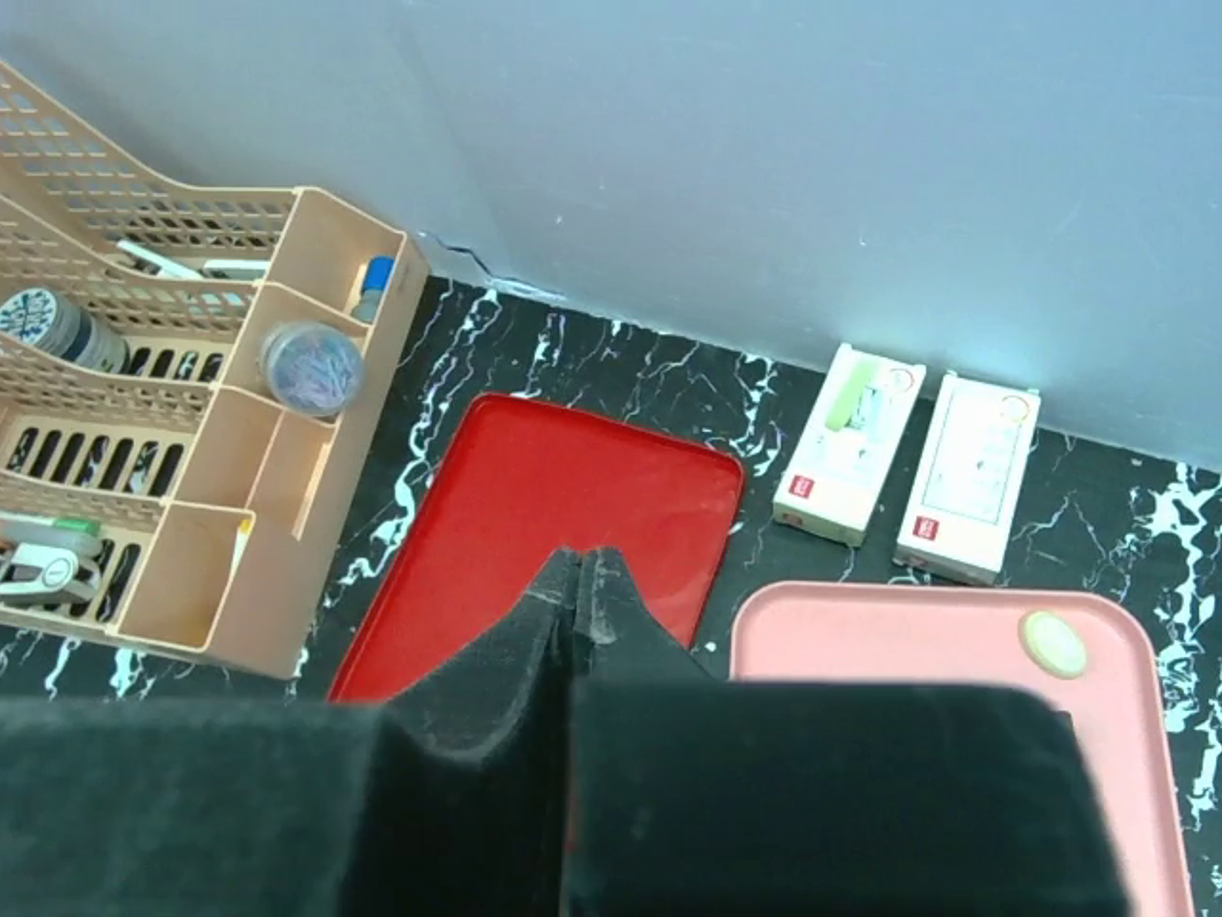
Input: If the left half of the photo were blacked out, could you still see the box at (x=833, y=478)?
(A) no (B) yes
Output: B
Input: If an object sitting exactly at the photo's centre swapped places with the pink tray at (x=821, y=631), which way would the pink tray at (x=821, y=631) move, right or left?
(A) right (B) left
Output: B
